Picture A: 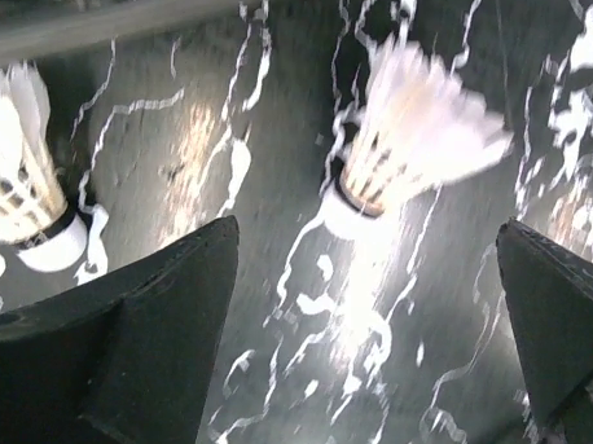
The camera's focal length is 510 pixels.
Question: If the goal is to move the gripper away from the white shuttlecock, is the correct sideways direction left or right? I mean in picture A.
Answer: right

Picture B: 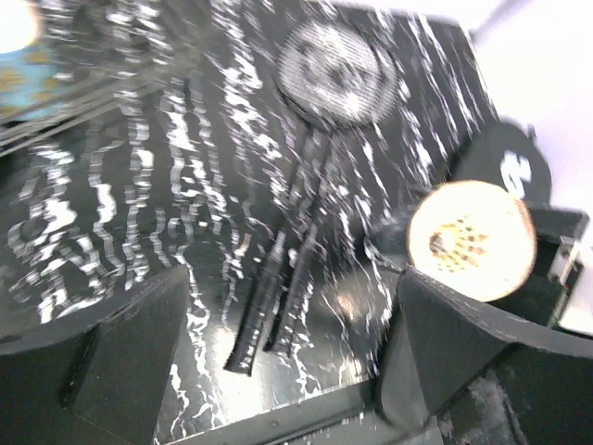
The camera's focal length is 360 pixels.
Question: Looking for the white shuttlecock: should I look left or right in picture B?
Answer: right

